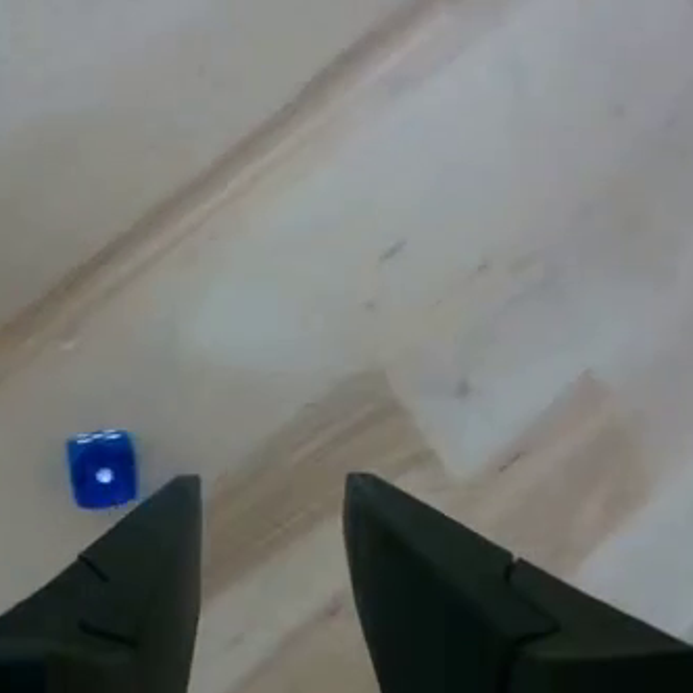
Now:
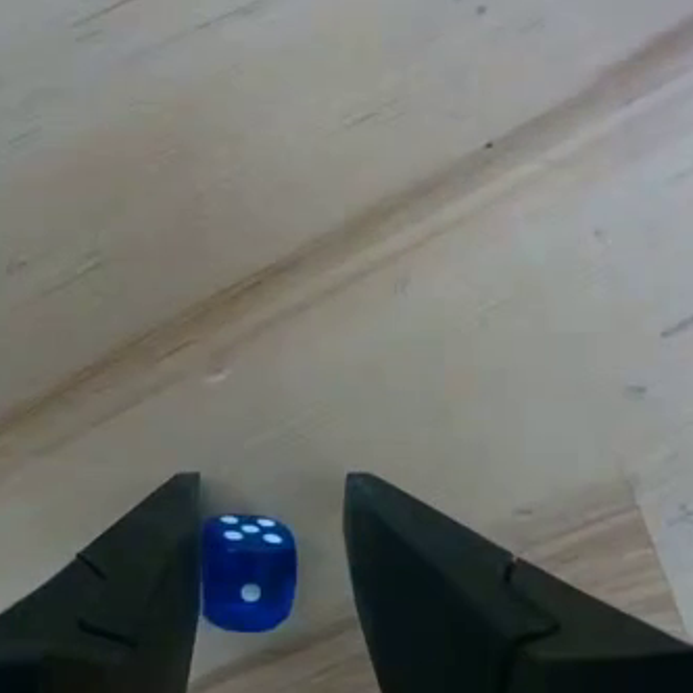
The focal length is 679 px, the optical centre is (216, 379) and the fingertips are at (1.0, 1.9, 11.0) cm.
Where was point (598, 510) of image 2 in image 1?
[364, 396]
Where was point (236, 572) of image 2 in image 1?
[92, 462]
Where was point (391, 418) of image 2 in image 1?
[203, 351]
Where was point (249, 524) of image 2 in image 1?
[98, 434]
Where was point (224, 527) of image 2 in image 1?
[79, 438]
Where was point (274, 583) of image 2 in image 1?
[123, 468]
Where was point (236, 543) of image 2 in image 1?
[86, 444]
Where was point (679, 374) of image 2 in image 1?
[396, 287]
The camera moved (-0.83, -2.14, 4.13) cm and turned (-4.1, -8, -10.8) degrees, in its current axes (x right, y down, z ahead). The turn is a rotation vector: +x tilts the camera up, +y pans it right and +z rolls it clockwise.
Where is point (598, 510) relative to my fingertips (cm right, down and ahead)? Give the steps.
Match in image 1: (364, 396)
Lens distortion: small
Corrected for the turn = (364, 396) rotated by (4.1, 8, 10.8) degrees = (465, 385)
Parallax in x = 465 - 598 = -133 px
Pixels from centre = 465 - 216 = 249 px
Depth = (focal length * move right - pixels from centre * move ahead) / parallax = (679 * (-0.83) - 249 * 4.13) / (-133) = (-563.57 - 1028.37) / (-133) = -1591.94 / (-133) = 12.0 cm
Right of the camera = (x - centre x) * depth / focal length = (598 - 216) * 12.0 / 679 = 6.8 cm
Down from the camera = (y - centre y) * depth / focal length = (510 - 379) * 12.0 / 679 = 2.3 cm
Offset = (right, down, depth) - fingertips = (6.8, 2.3, 12.0) - (1.0, 1.9, 11.0) = (5.8, 0.4, 1.0) cm
Between the fingers? no
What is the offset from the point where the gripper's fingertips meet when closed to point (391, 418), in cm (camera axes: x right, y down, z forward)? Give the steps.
Match in image 1: (203, 351)
Lens distortion: small
Corrected for the turn = (203, 351) rotated by (4.1, 8, 10.8) degrees = (308, 309)
Parallax in y = 309 - 418 = -109 px
Pixels from centre = 309 - 379 = -70 px
Depth = (focal length * move down - pixels from centre * move ahead) / parallax = (679 * (-2.14) - (-70) * 4.13) / (-109) = (-1453.06 - (-289.1)) / (-109) = -1163.96 / (-109) = 10.7 cm
Right of the camera = (x - centre x) * depth / focal length = (391 - 216) * 10.7 / 679 = 2.8 cm
Down from the camera = (y - centre y) * depth / focal length = (418 - 379) * 10.7 / 679 = 0.6 cm
Offset = (right, down, depth) - fingertips = (2.8, 0.6, 10.7) - (1.0, 1.9, 11.0) = (1.8, -1.3, -0.3) cm
Between the fingers? maybe
